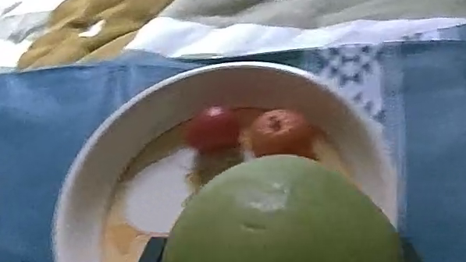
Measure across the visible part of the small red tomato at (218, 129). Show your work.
True size ~ 3.6 cm
Edges: (184, 129), (240, 129)
Size in pixels = 240 - 184 = 56 px
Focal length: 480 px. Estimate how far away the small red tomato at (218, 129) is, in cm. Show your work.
Depth = focal length * true size / size in pixels = 480 * 3.6 / 56 = 30.9 cm
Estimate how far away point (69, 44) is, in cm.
74.0
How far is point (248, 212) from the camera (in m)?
0.09
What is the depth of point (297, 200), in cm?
9.2
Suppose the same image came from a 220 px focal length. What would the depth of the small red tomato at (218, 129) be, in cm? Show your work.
Depth = focal length * true size / size in pixels = 220 * 3.6 / 56 = 14.1 cm
